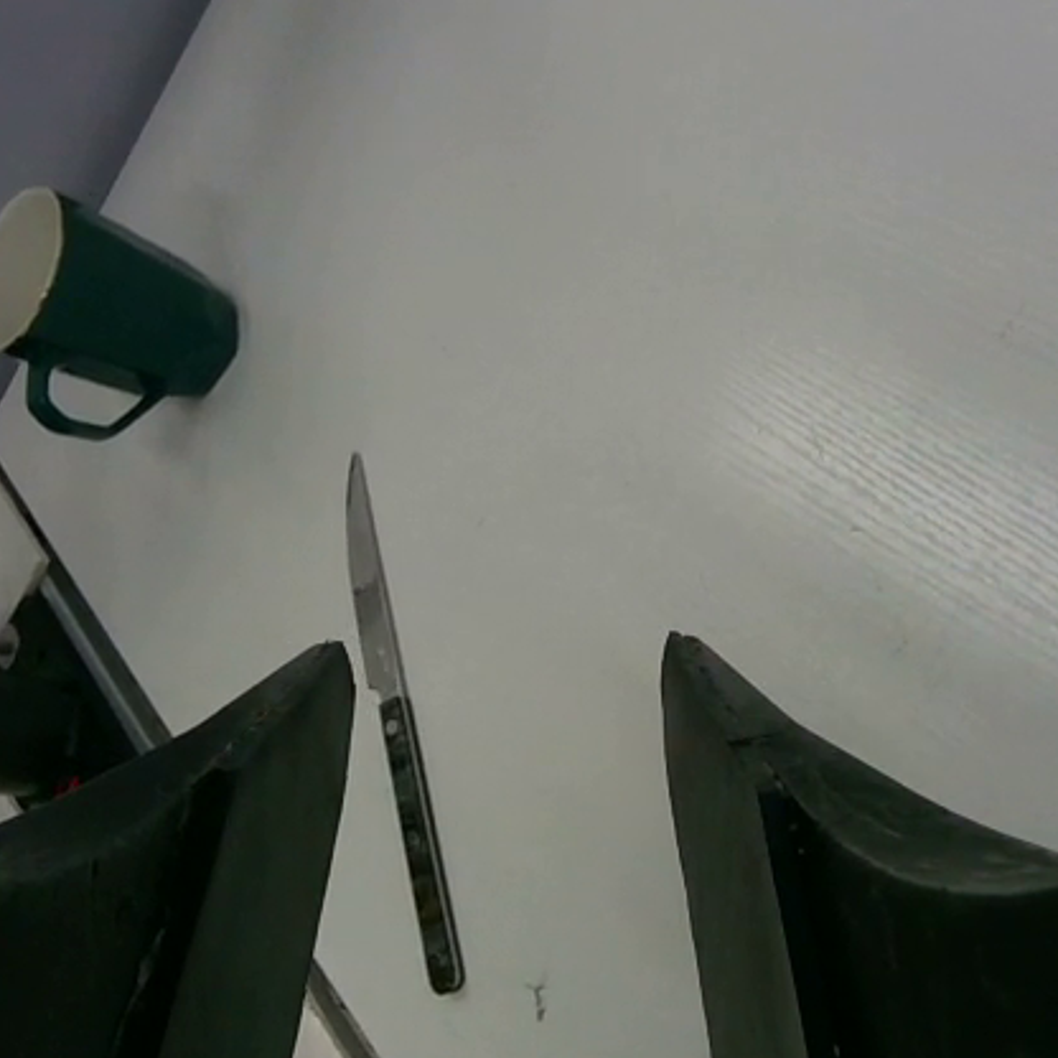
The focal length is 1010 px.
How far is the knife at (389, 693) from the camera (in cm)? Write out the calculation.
Real span ≈ 21.7 cm
Opposite edges: (348, 489), (449, 992)
Span in pixels = √((449 − 348)² + (992 − 489)²) = 513 px
Distance = focal length × real span / span in pixels = 1010 × 21.7 / 513 = 42.7 cm
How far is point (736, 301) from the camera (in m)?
0.361
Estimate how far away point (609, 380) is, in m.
0.389
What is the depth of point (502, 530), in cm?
40.5
